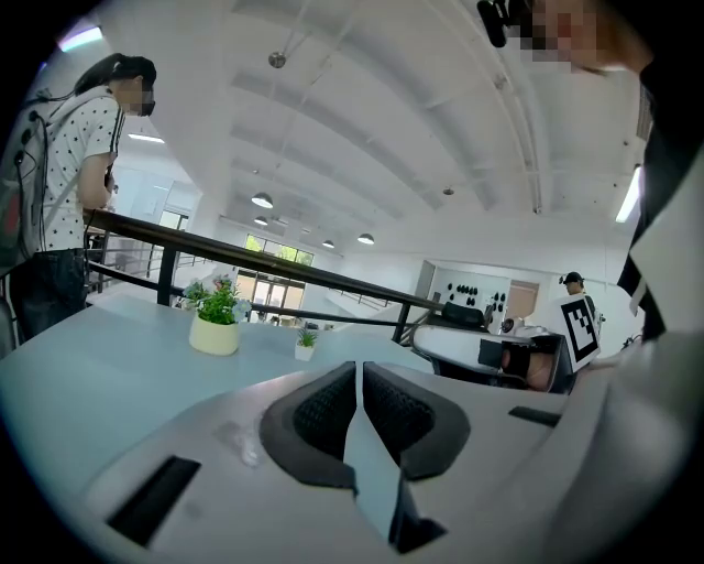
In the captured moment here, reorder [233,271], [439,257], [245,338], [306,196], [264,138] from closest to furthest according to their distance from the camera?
[245,338] < [264,138] < [439,257] < [306,196] < [233,271]

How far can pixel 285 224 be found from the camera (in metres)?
6.332

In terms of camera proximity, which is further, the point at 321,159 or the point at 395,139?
the point at 321,159

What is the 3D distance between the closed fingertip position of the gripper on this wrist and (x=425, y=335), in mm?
55

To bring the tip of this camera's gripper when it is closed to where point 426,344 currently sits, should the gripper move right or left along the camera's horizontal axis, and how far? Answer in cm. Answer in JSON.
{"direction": "right", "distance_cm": 5.1}

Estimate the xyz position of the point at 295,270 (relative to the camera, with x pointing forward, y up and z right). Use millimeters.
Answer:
(726, 50, -268)

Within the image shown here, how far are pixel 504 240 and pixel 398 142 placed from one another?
10.072 feet

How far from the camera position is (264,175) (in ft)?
13.849

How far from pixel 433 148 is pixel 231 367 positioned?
12.811 feet

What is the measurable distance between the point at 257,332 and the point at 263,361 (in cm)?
17.8

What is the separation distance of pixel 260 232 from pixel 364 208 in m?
4.226

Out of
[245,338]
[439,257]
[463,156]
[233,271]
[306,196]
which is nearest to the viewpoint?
[245,338]

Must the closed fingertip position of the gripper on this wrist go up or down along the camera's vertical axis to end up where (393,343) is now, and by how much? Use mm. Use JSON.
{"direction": "down", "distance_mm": 272}

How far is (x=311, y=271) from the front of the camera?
30.38 inches

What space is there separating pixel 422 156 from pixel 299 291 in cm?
719.0

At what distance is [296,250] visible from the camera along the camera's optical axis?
22.281ft

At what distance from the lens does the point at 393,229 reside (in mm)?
5720

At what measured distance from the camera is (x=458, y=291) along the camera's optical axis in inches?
209.56

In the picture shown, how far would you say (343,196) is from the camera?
4.919m

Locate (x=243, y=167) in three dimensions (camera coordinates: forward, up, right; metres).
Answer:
(3.839, 3.373, -3.296)

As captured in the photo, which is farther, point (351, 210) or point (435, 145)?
point (351, 210)

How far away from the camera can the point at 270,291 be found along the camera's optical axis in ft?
23.899

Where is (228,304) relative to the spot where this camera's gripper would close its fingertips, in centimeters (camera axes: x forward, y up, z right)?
(22.1, 0.0, -30.1)

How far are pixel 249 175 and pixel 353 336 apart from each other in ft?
19.626

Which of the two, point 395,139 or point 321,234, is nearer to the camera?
point 395,139

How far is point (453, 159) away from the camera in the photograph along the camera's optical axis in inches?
90.75

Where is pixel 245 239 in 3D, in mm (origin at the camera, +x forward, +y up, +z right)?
(5867, 1674, -4345)
